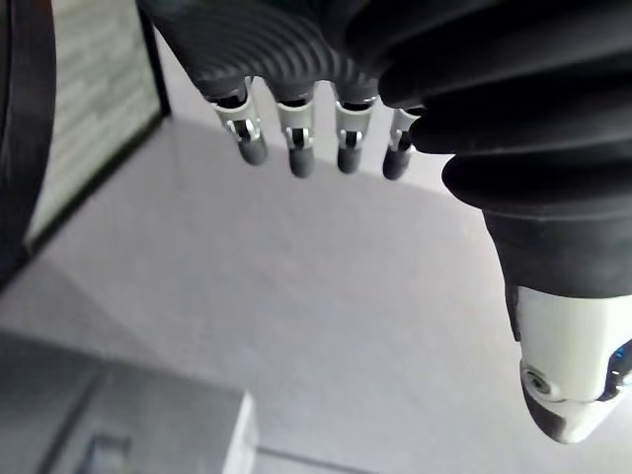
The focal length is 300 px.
distance camera pixel (185,42)
Roughly is fine. -> About 8 centimetres.
Is pixel (610,335) more in the foreground than pixel (221,96)? (yes/no) -> Yes.
delta depth pixel (137,20) vs pixel (159,403)? Roughly is fine. -> About 82 centimetres.
How far does the camera sit from pixel (552,256)? Roughly is fine. -> About 6 centimetres.
Can you measure pixel (137,20) to pixel (552,256)? Roughly is fine. -> About 143 centimetres.
Please estimate how far pixel (462,142) lies from pixel (159,403). Roughly is fine. -> About 25 centimetres.
what depth is pixel (462,142) at
Roughly is fine. -> About 6 centimetres.
How far is pixel (185,42) from pixel (221,96)? Roughly is fine. -> About 3 centimetres.
